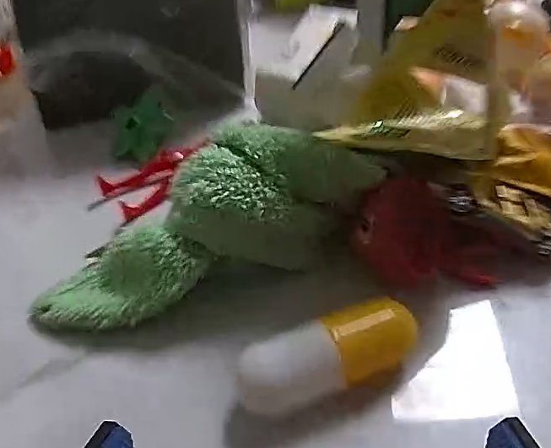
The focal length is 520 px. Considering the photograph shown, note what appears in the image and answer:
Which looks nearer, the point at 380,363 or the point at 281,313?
the point at 380,363

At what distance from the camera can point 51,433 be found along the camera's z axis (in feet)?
0.49

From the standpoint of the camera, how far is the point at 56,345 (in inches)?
6.96

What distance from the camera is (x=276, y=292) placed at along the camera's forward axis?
19.0cm

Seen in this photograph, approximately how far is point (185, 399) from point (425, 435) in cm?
7.6

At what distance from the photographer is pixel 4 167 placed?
0.28 m

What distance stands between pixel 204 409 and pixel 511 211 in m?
0.13

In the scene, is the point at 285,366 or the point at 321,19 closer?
the point at 285,366

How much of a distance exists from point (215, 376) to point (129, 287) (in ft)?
0.14

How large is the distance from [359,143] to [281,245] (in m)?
0.05

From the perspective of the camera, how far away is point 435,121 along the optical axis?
180 mm

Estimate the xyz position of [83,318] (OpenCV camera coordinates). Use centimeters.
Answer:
(-7.0, 3.2, 17.7)

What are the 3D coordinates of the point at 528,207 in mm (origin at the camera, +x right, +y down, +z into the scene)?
(102, -9, 193)

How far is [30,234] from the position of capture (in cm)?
22.8

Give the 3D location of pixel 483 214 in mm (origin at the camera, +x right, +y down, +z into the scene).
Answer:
(76, -5, 181)

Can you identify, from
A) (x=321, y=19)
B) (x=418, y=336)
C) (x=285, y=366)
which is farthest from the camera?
(x=321, y=19)

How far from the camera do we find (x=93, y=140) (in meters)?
0.29

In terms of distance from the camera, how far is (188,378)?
0.534 feet

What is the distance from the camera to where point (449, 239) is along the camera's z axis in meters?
0.19

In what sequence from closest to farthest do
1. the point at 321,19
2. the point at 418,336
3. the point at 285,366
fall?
the point at 285,366 → the point at 418,336 → the point at 321,19

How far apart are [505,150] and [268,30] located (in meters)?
0.26

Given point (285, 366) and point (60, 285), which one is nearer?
point (285, 366)
